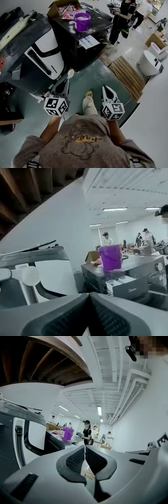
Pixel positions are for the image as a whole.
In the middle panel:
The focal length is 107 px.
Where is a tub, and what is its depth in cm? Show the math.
Location: (112, 256)
Opposite edges: (101, 259), (122, 256)
Size in pixels = √((122 − 101)² + (259 − 256)²) = 21 px
Actual size ≈ 15.0 cm
Depth = focal length × actual size / size in pixels = 107 × 15.0 / 21 = 76.4 cm
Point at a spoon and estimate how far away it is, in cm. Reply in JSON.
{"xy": [29, 274], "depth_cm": 23.0}
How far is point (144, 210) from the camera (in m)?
4.84
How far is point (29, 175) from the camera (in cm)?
100.4
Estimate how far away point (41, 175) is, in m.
1.27
